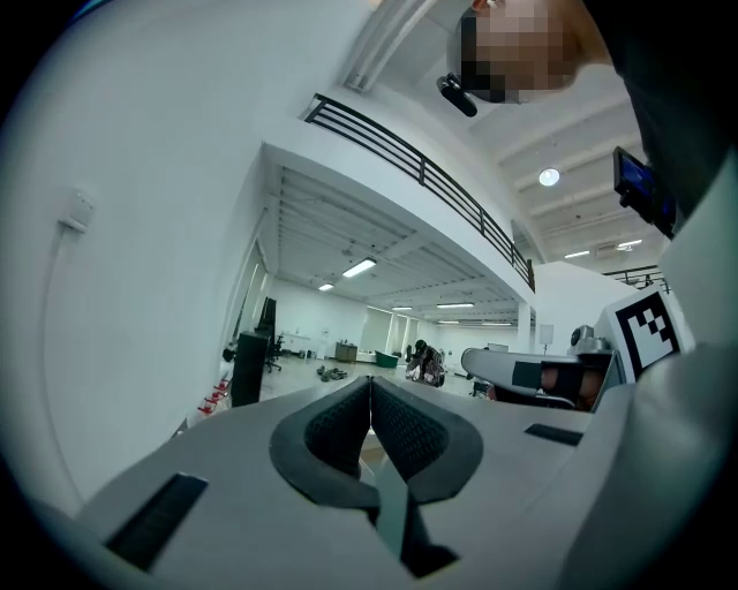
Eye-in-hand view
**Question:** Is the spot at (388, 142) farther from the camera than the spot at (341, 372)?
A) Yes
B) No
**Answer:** B

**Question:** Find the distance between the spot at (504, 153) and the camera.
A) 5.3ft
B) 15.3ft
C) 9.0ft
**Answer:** C

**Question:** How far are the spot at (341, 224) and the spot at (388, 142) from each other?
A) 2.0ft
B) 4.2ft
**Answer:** B

